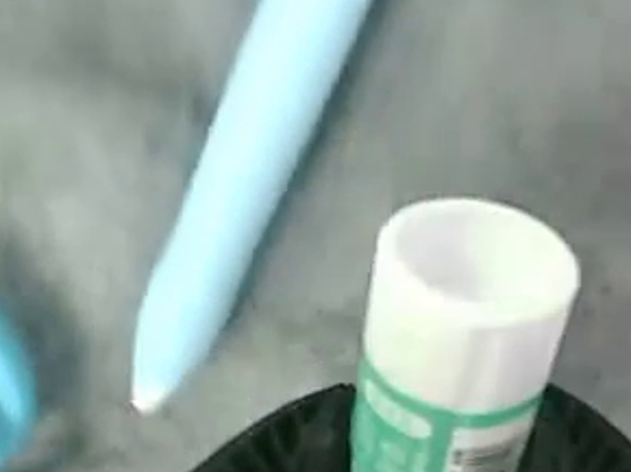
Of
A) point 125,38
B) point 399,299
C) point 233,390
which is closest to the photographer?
point 399,299

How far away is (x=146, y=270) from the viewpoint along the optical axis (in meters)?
0.138

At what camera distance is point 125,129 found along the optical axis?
129 millimetres

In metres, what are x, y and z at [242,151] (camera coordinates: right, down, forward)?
(-0.008, -0.010, 0.119)

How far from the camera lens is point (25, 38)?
12.6cm

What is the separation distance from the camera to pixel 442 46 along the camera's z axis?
4.63 inches

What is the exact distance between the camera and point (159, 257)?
0.137 meters

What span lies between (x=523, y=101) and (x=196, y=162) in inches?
1.66

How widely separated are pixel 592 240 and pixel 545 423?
26 millimetres

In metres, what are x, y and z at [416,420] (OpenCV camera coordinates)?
(0.011, 0.020, 0.106)

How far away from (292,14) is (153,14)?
0.019m

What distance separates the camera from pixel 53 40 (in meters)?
0.126

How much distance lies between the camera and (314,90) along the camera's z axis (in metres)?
0.115

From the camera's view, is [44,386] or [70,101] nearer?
[70,101]

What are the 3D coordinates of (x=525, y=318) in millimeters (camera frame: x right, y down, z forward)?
(21, 8, 96)

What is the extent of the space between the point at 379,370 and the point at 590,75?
1.74 inches

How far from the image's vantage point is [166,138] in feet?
0.422

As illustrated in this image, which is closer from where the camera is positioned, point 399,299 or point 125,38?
point 399,299

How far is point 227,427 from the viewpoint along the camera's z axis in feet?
0.484

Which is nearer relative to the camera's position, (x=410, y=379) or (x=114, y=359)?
(x=410, y=379)

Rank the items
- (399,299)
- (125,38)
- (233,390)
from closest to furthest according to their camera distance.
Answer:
(399,299) → (125,38) → (233,390)

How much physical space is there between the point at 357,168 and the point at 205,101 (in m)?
0.020

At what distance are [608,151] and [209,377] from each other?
65 millimetres
